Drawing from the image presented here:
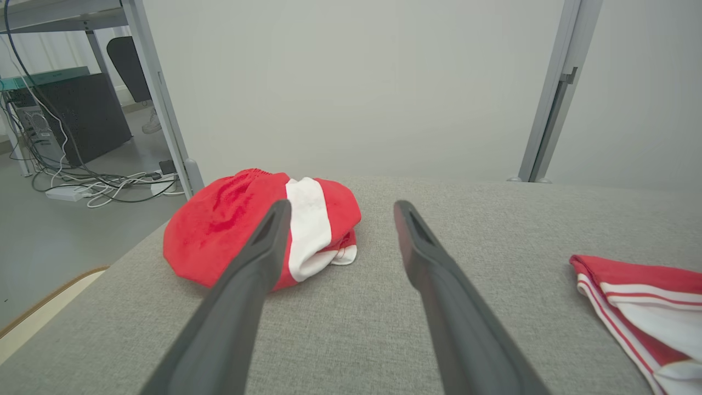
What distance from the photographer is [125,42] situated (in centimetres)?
139.6

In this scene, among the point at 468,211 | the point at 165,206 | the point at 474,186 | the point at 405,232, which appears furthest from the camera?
the point at 165,206

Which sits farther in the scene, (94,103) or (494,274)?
(94,103)

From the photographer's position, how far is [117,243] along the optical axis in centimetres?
87.5

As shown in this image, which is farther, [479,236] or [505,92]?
[505,92]

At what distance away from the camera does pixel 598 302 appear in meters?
0.195

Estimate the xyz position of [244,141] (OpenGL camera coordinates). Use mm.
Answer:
(-316, 142, -786)

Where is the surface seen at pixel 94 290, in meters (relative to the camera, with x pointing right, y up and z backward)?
(-0.257, -0.101, -0.253)

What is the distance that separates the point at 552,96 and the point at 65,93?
206.0 cm

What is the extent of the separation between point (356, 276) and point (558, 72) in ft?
2.062

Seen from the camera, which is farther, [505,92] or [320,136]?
[320,136]

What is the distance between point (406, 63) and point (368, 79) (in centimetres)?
9.1

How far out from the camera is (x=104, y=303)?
237 mm

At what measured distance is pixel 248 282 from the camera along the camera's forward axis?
69mm

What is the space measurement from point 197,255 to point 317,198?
4.65 inches

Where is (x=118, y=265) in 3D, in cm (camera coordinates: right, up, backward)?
(-25.8, -8.4, -28.5)

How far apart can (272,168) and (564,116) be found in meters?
0.757

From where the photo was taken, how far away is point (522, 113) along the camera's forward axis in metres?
0.606

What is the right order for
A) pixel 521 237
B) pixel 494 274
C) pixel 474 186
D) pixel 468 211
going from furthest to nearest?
pixel 474 186 > pixel 468 211 > pixel 521 237 > pixel 494 274

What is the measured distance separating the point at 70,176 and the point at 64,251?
0.704 metres

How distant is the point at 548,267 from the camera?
239 millimetres

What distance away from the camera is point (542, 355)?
17.4 centimetres

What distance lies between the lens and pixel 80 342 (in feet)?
0.659
